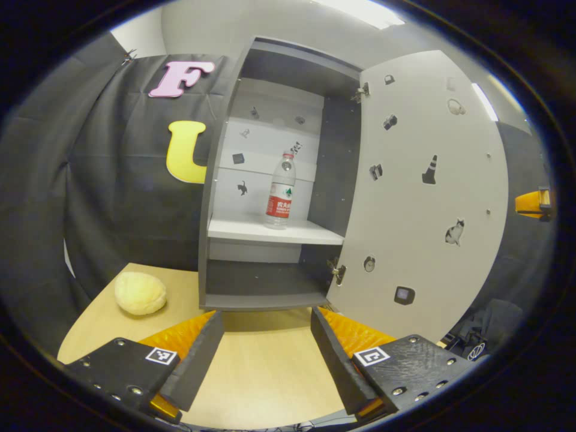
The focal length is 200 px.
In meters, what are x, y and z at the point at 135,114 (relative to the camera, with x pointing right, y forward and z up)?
(-0.620, 0.505, 0.496)

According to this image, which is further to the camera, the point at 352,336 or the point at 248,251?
the point at 248,251

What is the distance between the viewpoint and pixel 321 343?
103 millimetres

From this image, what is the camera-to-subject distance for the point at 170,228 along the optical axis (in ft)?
2.149

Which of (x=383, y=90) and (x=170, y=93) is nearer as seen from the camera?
(x=383, y=90)

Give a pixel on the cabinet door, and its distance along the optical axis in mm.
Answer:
(424, 192), 247 mm

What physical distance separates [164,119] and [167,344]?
0.851m

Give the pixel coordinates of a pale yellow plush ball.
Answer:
(140, 293)

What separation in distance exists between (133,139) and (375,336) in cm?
91.1

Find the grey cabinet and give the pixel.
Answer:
(220, 198)

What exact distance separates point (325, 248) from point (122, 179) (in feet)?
2.605

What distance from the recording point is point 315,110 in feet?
2.005

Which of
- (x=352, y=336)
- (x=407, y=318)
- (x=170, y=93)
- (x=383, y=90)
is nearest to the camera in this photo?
(x=352, y=336)

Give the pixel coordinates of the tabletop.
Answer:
(262, 372)

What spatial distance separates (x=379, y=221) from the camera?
34.3 cm

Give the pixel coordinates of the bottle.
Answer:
[280, 191]

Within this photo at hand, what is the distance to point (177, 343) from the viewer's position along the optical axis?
73 mm

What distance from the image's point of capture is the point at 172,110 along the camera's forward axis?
578 millimetres

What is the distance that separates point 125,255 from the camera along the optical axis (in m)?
0.582

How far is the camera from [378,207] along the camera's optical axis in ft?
1.157

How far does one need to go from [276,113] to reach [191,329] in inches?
26.68

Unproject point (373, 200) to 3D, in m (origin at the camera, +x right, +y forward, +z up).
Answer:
(0.178, 0.369, 0.036)
